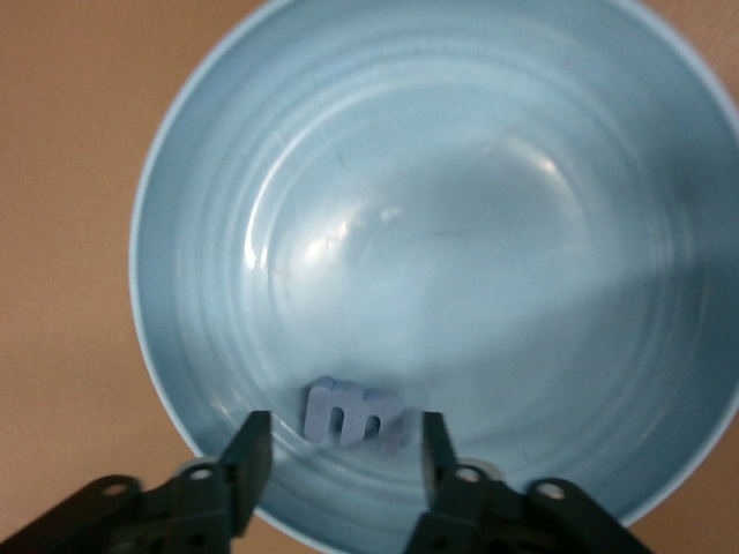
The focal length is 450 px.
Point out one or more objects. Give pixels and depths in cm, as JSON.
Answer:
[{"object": "bright blue plate", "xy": [486, 231], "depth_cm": 15.7}]

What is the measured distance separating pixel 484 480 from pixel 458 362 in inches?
2.18

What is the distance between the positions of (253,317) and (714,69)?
180 millimetres

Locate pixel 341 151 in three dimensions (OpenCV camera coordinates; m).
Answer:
(-0.011, -0.046, 0.159)

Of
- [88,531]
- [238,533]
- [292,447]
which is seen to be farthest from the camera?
[292,447]

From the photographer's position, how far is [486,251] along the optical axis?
0.518 ft

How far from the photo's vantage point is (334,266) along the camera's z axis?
0.17 m

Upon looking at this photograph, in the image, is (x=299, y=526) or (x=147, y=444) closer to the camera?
(x=299, y=526)

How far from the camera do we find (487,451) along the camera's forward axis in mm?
165

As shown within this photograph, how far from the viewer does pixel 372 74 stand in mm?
152

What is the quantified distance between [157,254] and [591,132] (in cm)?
15.2

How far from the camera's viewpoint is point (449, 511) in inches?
3.75

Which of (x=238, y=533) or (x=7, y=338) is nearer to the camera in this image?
(x=238, y=533)

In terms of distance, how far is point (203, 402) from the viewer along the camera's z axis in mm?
164

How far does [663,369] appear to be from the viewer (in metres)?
0.15

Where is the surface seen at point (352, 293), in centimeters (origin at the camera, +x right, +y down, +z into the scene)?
(-0.8, 0.4, 16.6)

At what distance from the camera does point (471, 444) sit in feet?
0.55

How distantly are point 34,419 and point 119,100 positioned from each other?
14.2 centimetres
